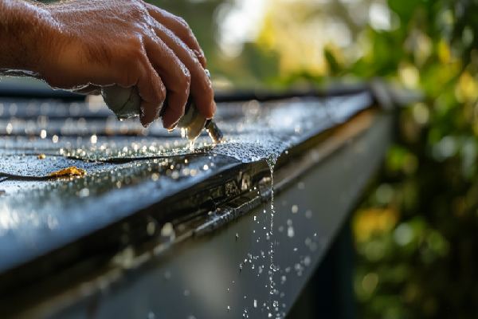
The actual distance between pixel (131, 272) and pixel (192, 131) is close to 0.236 m.
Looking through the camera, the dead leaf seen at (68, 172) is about 0.440 m away.
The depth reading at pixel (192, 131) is 0.534 m.
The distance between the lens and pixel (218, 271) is 0.392 m.
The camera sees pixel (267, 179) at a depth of 0.467 m.
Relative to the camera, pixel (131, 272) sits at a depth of 0.317 m.
